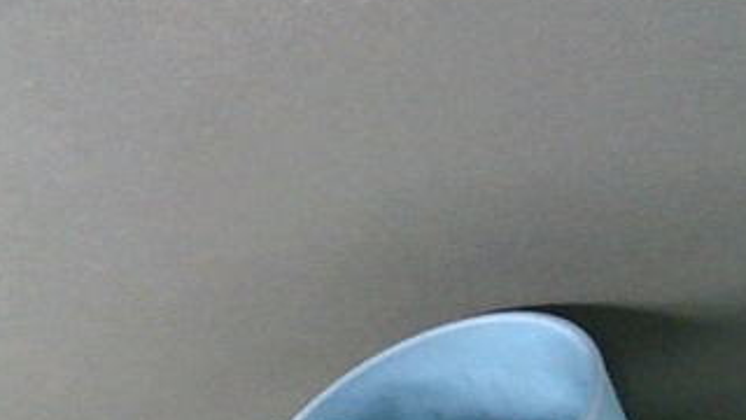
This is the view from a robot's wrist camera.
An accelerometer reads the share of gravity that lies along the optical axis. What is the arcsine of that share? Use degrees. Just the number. 53
